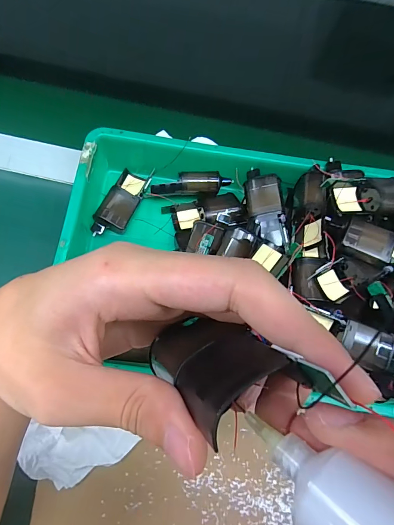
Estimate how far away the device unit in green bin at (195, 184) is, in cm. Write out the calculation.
Opposite edges: (149, 186), (232, 183)
Real span ≈ 9.3 cm
Span in the image = sqrt((232 - 149)^2 + (186 - 183)^2) = 83 px
Focal length ≈ 340 px
Depth = focal length * real span / span in the image = 340 * 9.3 / 83 = 38.1 cm
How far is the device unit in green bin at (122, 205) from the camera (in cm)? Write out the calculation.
Opposite edges: (129, 171), (93, 235)
Real span ≈ 8.2 cm
Span in the image = sqrt((129 - 93)^2 + (235 - 171)^2) = 73 px
Depth = focal length * real span / span in the image = 340 * 8.2 / 73 = 38.2 cm
